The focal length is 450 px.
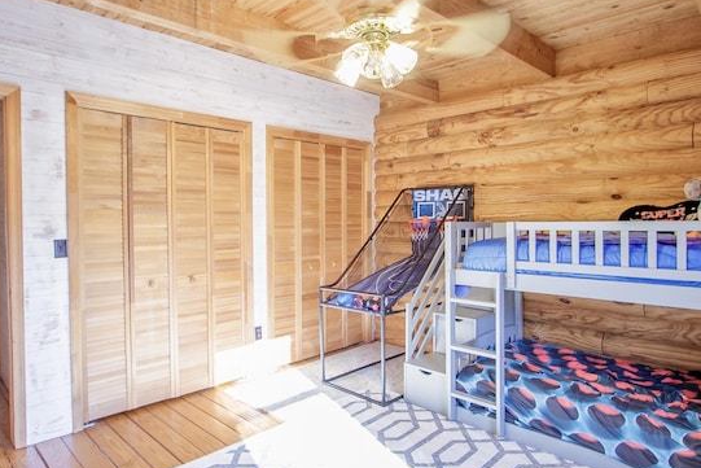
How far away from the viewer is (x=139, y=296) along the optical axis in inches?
121

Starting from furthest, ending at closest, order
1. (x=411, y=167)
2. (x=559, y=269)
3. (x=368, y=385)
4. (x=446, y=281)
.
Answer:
1. (x=411, y=167)
2. (x=368, y=385)
3. (x=446, y=281)
4. (x=559, y=269)

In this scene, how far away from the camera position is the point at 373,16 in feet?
7.10

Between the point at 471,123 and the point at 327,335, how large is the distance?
7.55 feet

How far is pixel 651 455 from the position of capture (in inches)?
84.8

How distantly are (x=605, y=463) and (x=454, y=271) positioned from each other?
4.04ft

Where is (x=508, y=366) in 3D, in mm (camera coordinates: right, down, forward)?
(1006, 839, 2910)

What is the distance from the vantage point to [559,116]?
3.38 metres

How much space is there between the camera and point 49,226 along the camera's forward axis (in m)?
2.66

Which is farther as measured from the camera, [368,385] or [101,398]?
[368,385]

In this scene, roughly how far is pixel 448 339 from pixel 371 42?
1789mm

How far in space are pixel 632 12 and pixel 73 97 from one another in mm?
3458

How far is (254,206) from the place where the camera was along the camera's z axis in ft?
12.0

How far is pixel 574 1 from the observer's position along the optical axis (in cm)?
263

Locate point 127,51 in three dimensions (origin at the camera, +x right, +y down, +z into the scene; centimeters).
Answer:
(-145, -119, 291)

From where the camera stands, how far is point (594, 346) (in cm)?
328

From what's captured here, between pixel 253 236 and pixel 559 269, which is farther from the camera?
pixel 253 236

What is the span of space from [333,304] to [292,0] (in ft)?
6.93

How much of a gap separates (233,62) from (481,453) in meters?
3.13

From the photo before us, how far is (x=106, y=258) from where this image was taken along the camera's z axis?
9.58 feet

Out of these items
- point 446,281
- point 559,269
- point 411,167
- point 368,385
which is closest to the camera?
point 559,269

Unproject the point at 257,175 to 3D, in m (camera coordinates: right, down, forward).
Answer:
(-0.76, -0.47, 3.67)
